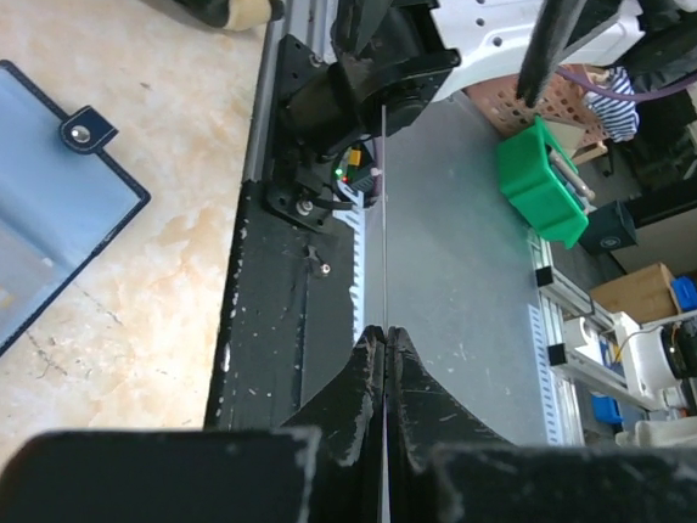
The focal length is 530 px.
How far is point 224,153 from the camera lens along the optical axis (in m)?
0.406

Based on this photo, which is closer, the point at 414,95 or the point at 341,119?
the point at 414,95

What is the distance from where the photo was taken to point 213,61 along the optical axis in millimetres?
431

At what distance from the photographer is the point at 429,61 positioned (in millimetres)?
367

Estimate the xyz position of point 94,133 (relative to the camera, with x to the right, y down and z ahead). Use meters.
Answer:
(-0.144, -0.073, 0.310)

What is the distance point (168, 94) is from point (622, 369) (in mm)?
843

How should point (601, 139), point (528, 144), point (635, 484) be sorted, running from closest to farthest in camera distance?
point (635, 484) → point (528, 144) → point (601, 139)

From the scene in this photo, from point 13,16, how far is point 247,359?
0.807 feet

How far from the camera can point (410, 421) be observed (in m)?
0.080

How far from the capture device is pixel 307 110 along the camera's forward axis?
17.10 inches

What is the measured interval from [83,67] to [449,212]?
422 millimetres

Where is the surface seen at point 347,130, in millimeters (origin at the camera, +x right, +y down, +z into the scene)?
(0, -105, 427)

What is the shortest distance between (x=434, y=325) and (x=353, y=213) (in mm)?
144

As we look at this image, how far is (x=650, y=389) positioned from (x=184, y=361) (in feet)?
2.844

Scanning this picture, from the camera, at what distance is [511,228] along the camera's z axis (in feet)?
2.551

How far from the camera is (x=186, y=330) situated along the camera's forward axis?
1.090 feet

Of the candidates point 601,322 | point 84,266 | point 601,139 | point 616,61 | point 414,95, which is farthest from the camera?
point 601,322

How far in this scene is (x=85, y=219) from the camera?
0.984 feet

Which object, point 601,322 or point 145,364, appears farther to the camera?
point 601,322

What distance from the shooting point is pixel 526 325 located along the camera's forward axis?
2.313 feet

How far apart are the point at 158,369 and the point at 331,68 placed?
0.862ft

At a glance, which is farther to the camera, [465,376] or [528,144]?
[528,144]

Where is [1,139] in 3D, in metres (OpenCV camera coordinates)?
(-0.176, -0.062, 0.280)
